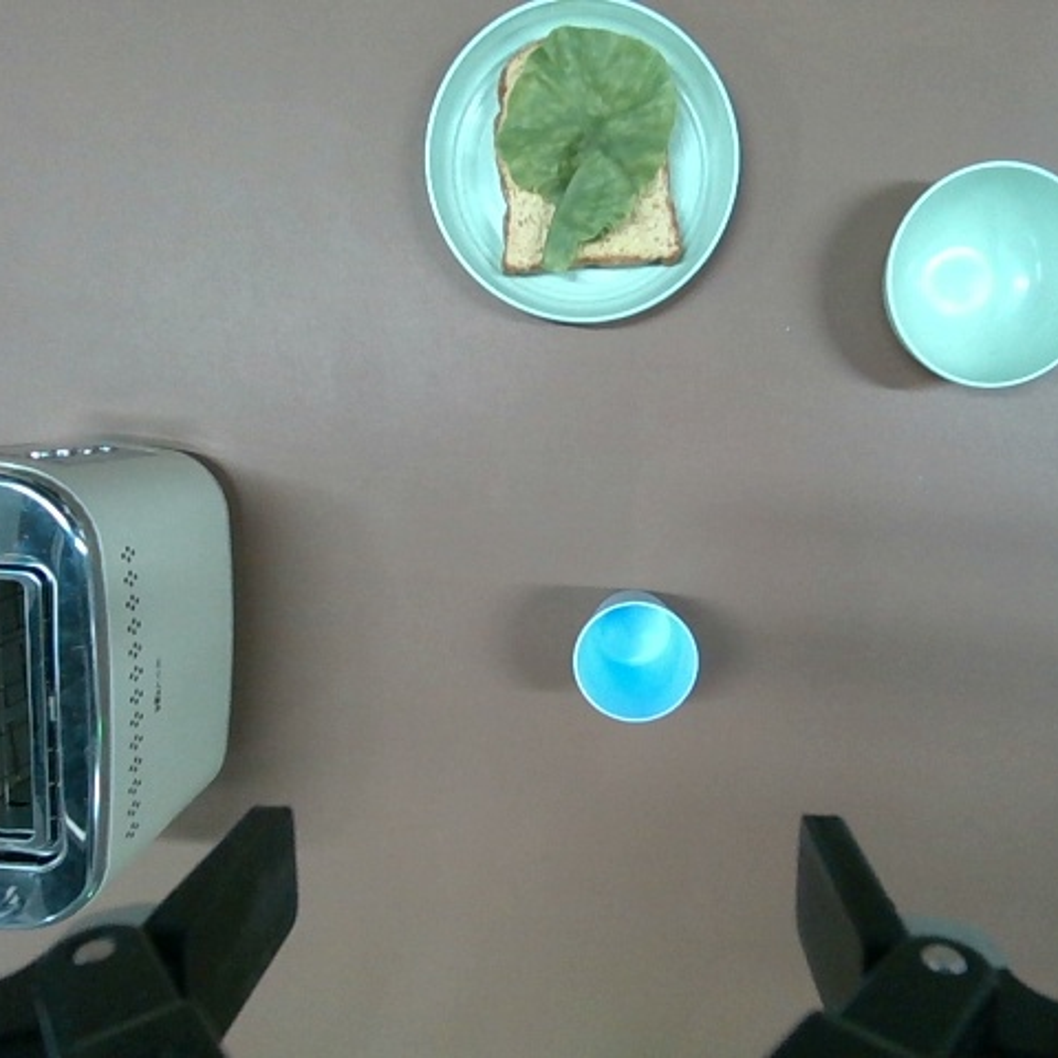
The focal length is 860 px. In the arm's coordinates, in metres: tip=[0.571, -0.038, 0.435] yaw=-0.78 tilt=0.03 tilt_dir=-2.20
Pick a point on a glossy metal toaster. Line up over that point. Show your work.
Glossy metal toaster: at (56, 673)
Going straight down, the gripper lands at: (585, 554)
Offset right in the image ≈ -0.268 m
Offset up in the image ≈ -0.030 m
Image right, in the arm's axes = (cos(yaw), sin(yaw)) = (cos(-0.78), sin(-0.78)) = (0.711, -0.703)
Image up, in the arm's axes = (-sin(yaw), cos(yaw)) = (0.703, 0.711)
Move = offset right × image right + offset up × image up = -0.268 × (0.711, -0.703) + (-0.030) × (0.703, 0.711) = (-0.212, 0.167) m
New position = tip + move = (0.571, -0.038) + (-0.212, 0.167) = (0.359, 0.129) m
Distance to move = √((-0.212)² + 0.167²) = 0.270 m
Lined up before the move (within 0.02 m)? 0.270 ≥ 0.02, so no
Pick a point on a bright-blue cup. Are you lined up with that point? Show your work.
Bright-blue cup: at (635, 657)
Going straight down, the gripper lands at: (585, 554)
Offset right in the image ≈ 0.034 m
Offset up in the image ≈ -0.071 m
Image right, in the arm's axes = (cos(yaw), sin(yaw)) = (cos(-0.78), sin(-0.78)) = (0.711, -0.703)
Image up, in the arm's axes = (-sin(yaw), cos(yaw)) = (0.703, 0.711)
Move = offset right × image right + offset up × image up = 0.034 × (0.711, -0.703) + (-0.071) × (0.703, 0.711) = (-0.026, -0.074) m
New position = tip + move = (0.571, -0.038) + (-0.026, -0.074) = (0.545, -0.112) m
Distance to move = √((-0.026)² + (-0.074)²) = 0.078 m
Lined up (within 0.02 m)? 0.078 ≥ 0.02, so no
